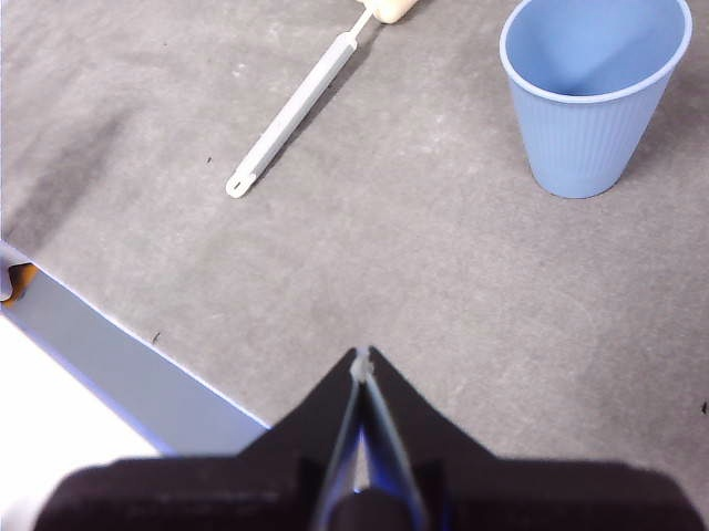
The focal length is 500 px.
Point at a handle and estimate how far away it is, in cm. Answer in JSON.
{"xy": [340, 50], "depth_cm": 41.6}
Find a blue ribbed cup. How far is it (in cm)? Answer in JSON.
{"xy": [589, 65], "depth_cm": 29.4}
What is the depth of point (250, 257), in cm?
38.1
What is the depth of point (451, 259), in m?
0.331
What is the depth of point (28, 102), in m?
0.561
